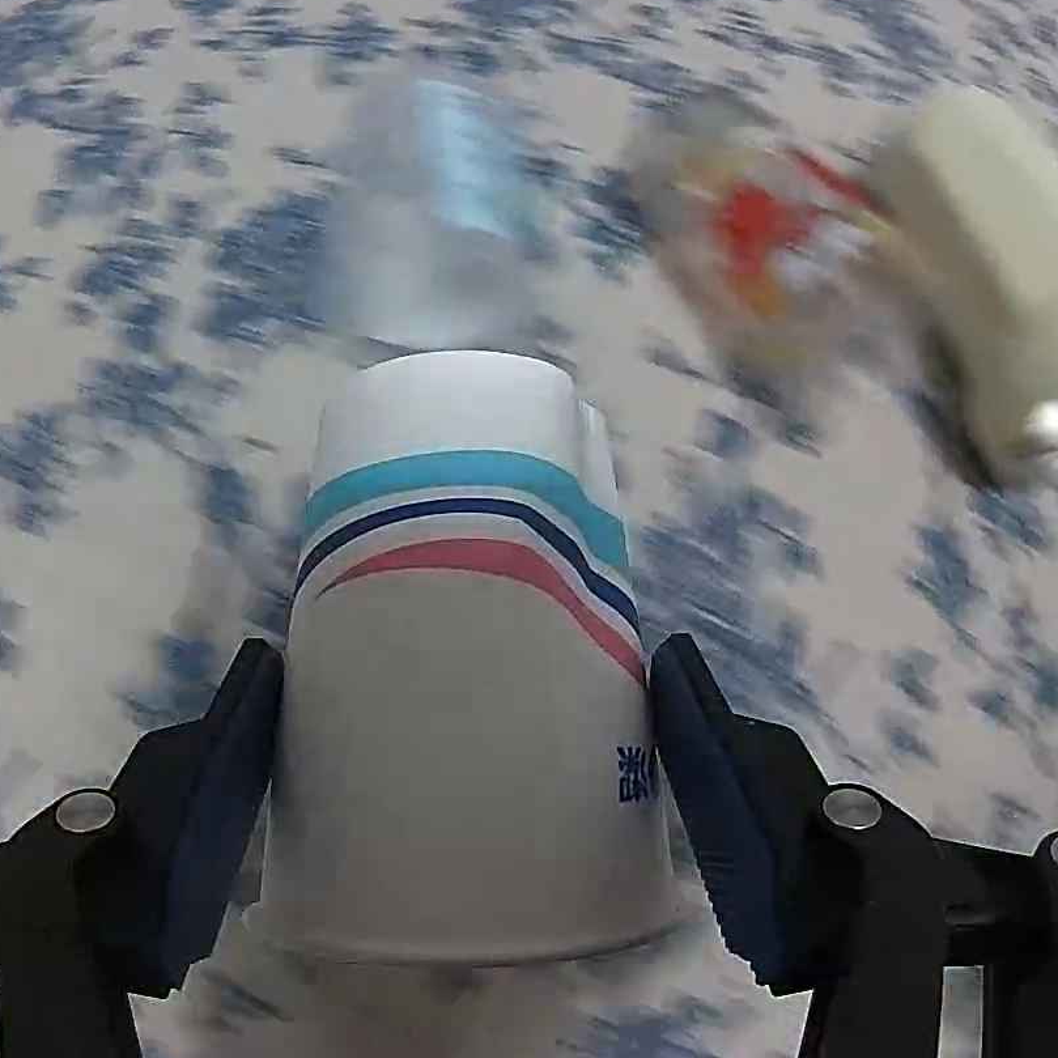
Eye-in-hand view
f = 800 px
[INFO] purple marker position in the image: no purple marker in view
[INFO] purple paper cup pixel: not in this picture
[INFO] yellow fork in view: no
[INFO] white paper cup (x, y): <460, 674>
